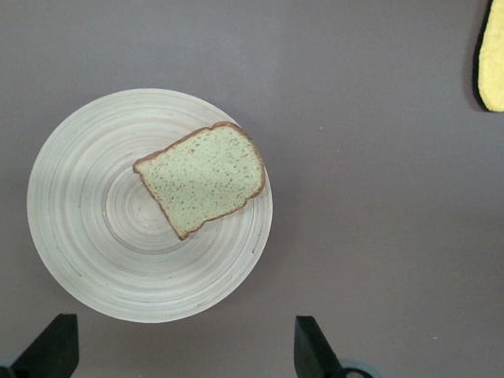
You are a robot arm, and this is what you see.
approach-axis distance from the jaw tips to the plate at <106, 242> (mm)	318
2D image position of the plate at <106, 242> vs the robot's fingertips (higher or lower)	higher
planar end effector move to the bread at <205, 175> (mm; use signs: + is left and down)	-2, -47
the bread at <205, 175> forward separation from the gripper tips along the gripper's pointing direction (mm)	289
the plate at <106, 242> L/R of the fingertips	left
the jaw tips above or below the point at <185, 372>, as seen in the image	above
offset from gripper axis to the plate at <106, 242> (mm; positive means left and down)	129, 42
